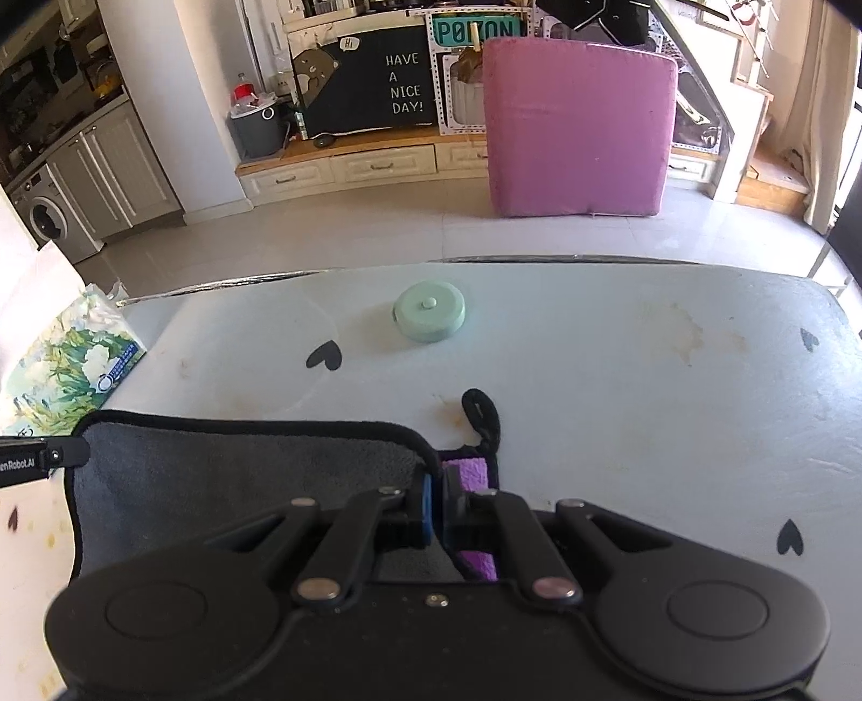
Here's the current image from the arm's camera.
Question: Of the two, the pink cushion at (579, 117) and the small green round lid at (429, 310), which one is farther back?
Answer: It would be the pink cushion.

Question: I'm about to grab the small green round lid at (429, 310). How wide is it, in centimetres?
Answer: 5 centimetres or so.

